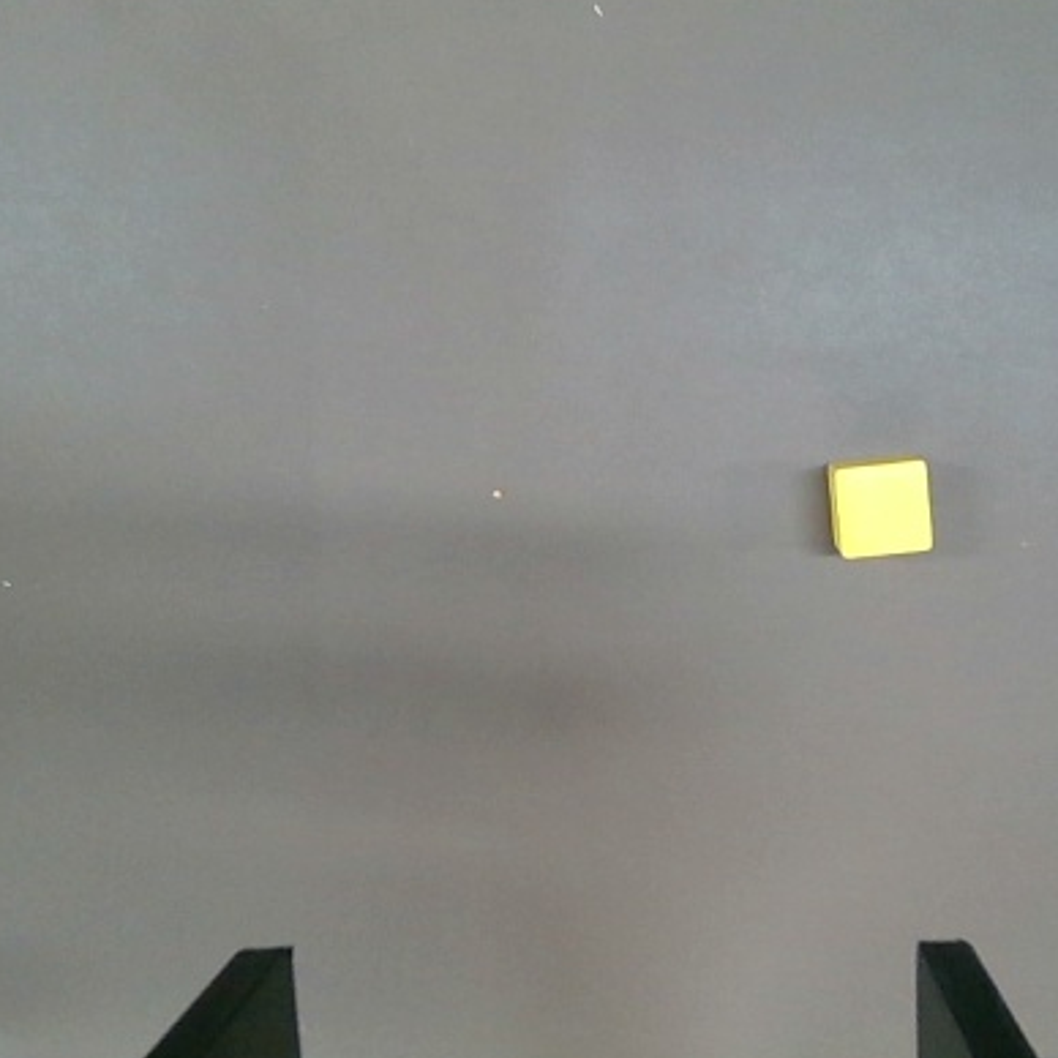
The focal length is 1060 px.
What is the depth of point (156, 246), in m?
0.61
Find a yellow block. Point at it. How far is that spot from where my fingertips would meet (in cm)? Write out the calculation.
Where the fingertips would meet: pixel (608, 963), depth: about 16.4 cm
Yellow block: pixel (879, 500), depth: about 57.0 cm
Ahead = object depth - fingertip depth = 57.0 - 16.4 = 40.6 cm
Right of the fingertips: about 11.9 cm
Down from the fingertips: about -10.2 cm
Distance = sqrt(ahead^2 + right^2 + down^2) = sqrt(40.6^2 + 11.9^2 + (-10.2)^2) = 43.5 cm
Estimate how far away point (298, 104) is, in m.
0.59
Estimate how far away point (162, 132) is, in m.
0.60
